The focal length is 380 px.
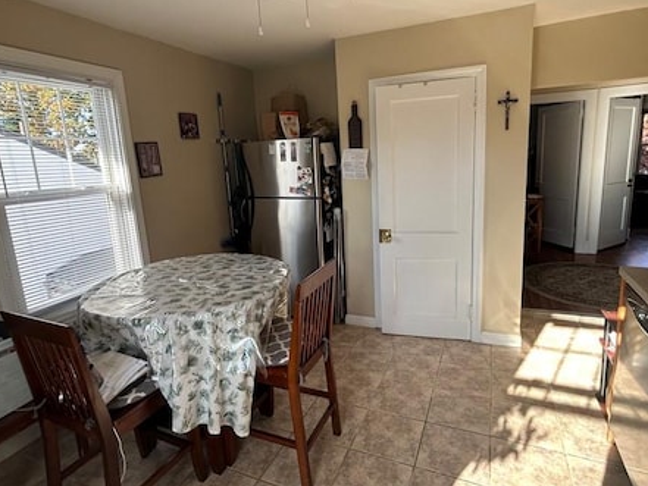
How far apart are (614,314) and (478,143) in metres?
1.29

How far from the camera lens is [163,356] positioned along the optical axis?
154 centimetres

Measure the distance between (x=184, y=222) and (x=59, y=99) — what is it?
1.17 meters

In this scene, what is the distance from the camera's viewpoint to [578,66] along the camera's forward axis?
264 cm

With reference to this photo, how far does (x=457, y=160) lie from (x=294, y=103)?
157cm

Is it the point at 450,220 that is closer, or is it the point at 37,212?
the point at 37,212

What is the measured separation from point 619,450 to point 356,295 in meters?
1.92

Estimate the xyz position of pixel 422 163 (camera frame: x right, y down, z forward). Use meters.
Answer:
(0.70, -0.57, 2.72)

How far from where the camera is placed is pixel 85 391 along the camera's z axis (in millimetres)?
1326

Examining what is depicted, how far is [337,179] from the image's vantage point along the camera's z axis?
3145mm

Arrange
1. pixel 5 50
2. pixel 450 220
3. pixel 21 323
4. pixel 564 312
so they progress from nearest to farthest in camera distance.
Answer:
pixel 21 323 < pixel 5 50 < pixel 450 220 < pixel 564 312

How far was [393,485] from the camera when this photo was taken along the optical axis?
1.74 m

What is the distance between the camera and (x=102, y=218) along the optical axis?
7.88ft

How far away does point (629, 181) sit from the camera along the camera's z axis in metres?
5.19

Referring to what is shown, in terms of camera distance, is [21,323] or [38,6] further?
[38,6]

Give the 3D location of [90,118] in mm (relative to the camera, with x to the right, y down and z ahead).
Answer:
(-1433, -770, 2301)

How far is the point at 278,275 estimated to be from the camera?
1.95 metres

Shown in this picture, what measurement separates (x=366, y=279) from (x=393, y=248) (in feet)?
1.32

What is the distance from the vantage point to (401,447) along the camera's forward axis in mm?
1958

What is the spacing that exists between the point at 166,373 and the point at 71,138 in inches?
61.6

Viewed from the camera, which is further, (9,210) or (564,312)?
(564,312)

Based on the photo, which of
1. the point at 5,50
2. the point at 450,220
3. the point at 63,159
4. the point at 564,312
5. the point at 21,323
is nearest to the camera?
the point at 21,323

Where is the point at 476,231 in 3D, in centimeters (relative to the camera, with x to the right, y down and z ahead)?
(108, -9, 270)
